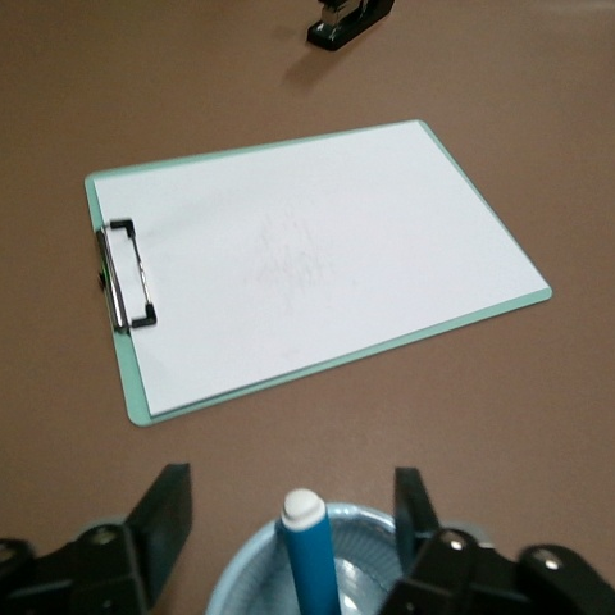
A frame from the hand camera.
distance, fingertips to the marker near x=310, y=557 - 2cm
the cup near x=358, y=523 side relative to gripper (left/right) - right
